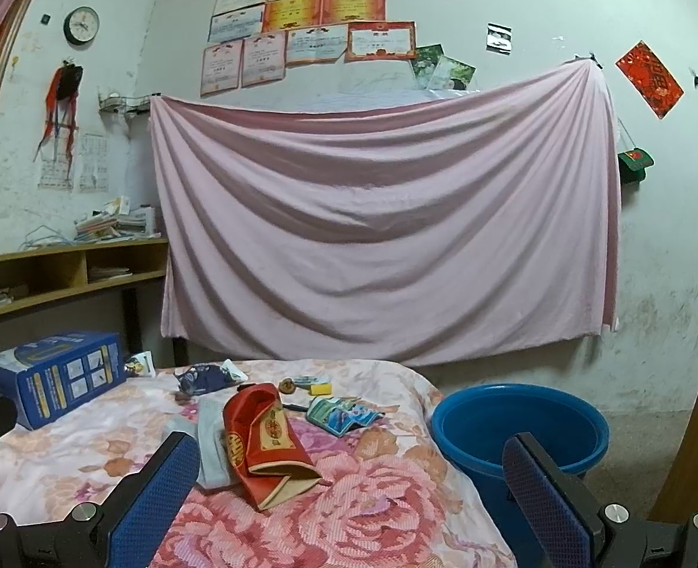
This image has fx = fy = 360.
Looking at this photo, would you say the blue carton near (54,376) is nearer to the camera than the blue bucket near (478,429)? yes
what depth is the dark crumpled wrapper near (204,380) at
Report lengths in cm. 42.6 cm or so.
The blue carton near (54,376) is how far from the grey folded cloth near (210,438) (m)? They're about 0.253 m apart.
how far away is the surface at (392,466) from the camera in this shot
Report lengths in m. Around 0.288 m.
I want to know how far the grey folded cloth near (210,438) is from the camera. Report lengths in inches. Somewhere near 9.9 in.
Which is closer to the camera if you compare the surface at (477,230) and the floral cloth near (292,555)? The floral cloth near (292,555) sits closer.
